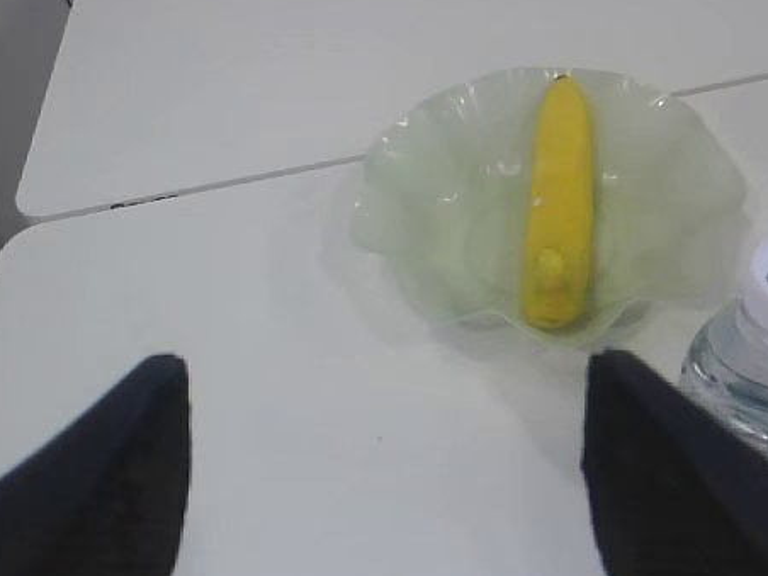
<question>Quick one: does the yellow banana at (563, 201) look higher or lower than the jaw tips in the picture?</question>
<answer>In the picture, the yellow banana at (563, 201) appears higher than the jaw tips.</answer>
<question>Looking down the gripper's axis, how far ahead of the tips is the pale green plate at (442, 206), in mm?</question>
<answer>Roughly 402mm.</answer>
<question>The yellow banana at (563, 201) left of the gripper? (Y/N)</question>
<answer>N</answer>
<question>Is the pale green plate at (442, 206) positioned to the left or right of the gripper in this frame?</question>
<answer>Right, that's it.</answer>
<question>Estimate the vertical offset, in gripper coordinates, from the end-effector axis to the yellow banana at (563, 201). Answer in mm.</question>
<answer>It's 102mm down.</answer>
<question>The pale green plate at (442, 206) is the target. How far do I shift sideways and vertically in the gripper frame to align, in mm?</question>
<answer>Move 42mm to the right and 126mm down.</answer>
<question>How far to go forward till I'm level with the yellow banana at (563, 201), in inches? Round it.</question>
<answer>It's 14in.</answer>
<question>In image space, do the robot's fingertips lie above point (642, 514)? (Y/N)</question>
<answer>Y.</answer>
